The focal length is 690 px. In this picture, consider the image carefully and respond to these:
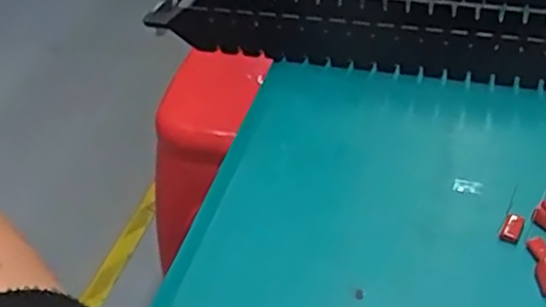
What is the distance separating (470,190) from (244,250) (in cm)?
12.2

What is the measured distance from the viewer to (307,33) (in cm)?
44.7

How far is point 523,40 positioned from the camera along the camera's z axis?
0.402 meters

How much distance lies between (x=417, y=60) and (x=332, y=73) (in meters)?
0.057

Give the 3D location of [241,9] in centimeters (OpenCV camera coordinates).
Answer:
(-1.8, -9.0, 45.2)

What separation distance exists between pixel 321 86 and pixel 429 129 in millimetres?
80

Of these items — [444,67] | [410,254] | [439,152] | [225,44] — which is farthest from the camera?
[225,44]

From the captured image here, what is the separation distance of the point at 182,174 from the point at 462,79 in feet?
1.713

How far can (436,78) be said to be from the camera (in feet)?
1.430

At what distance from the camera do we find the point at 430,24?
1.402ft

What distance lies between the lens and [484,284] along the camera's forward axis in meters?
0.309

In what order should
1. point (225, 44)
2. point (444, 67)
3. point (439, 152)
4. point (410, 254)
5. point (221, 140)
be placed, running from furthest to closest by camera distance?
1. point (221, 140)
2. point (225, 44)
3. point (444, 67)
4. point (439, 152)
5. point (410, 254)

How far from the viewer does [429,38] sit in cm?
42.0

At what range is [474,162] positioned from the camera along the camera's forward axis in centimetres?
37.2

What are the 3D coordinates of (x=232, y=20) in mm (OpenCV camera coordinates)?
(-24, -85, 459)

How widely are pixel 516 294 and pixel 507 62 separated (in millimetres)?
166

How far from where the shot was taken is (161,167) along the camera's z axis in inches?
36.29

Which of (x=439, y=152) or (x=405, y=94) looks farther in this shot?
(x=405, y=94)

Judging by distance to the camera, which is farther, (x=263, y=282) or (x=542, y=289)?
(x=263, y=282)

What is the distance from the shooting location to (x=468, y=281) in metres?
0.312

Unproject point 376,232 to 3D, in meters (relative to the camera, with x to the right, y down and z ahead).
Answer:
(0.052, 0.040, 0.344)

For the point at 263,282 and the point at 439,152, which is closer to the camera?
the point at 263,282

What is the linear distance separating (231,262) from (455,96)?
0.184 metres
